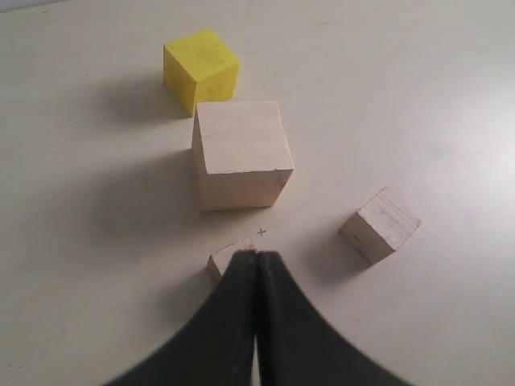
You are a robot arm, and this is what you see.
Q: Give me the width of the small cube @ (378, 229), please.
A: ~6.7 centimeters.
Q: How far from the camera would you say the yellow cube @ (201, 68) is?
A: ~42.4 centimeters.
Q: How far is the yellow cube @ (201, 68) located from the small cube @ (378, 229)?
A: ~24.5 centimeters.
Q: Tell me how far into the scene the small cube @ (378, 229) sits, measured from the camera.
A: ~38.0 centimeters.
